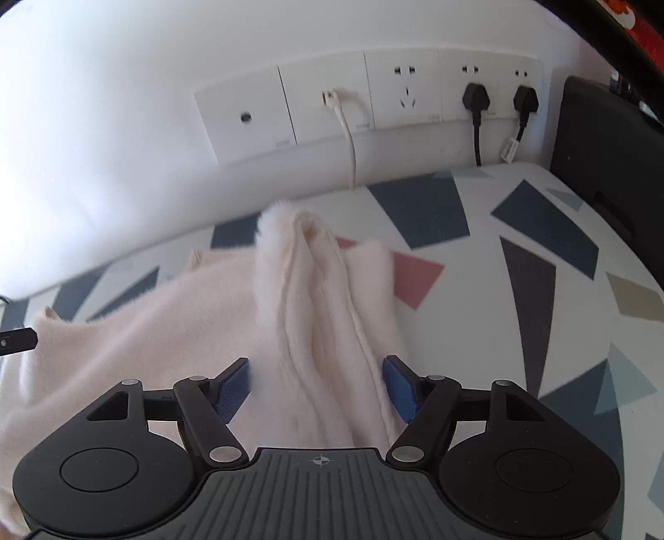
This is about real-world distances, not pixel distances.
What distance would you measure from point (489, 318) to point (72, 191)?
0.45 metres

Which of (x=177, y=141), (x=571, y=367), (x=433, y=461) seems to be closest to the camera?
(x=433, y=461)

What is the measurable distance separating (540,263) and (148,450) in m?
0.29

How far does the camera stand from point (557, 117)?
0.29 meters

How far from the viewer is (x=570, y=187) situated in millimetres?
295

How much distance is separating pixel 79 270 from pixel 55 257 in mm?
45

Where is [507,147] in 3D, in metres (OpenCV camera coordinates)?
(0.257, -0.190, 0.328)

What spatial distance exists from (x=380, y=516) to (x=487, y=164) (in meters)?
0.43

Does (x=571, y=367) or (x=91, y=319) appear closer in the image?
(x=571, y=367)

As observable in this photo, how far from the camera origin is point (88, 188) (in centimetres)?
28.3

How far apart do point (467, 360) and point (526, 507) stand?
0.16m

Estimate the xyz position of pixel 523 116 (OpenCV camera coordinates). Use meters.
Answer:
(0.266, -0.220, 0.286)

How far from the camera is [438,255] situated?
0.825 ft

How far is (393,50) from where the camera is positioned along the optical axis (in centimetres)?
23.9

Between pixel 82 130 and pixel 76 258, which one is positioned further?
pixel 76 258

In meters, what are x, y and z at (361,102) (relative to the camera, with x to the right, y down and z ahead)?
(0.047, -0.193, 0.278)

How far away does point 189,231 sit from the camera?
1.160 ft

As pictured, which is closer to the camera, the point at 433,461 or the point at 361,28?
the point at 433,461

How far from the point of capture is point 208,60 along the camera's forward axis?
0.23 meters

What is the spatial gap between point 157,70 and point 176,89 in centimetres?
3.1

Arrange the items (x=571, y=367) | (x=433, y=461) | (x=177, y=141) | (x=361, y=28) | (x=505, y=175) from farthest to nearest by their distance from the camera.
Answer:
(x=505, y=175), (x=177, y=141), (x=361, y=28), (x=571, y=367), (x=433, y=461)

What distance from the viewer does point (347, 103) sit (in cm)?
27.8

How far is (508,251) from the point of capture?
0.24m
